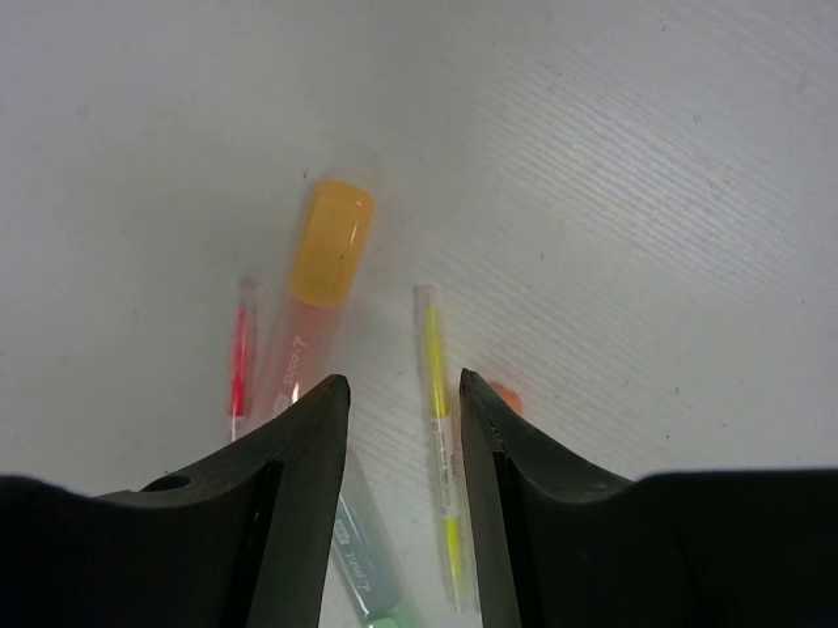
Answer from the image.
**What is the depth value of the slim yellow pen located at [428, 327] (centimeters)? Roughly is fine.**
21

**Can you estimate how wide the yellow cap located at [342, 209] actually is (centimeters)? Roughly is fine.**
2

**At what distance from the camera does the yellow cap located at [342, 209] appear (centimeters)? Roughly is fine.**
19

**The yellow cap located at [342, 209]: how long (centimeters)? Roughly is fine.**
5

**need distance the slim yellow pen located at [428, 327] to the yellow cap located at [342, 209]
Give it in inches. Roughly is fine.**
2

